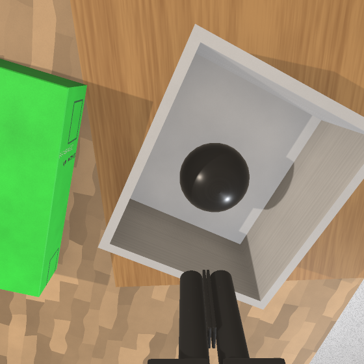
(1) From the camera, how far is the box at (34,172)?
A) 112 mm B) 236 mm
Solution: B
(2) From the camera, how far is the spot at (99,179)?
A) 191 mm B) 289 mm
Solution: B
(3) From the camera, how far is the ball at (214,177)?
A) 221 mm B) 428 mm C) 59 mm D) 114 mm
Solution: A
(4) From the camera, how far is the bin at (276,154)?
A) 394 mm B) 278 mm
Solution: B
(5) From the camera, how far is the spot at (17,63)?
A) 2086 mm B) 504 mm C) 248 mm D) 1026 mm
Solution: C
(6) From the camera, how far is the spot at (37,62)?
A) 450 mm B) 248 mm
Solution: B
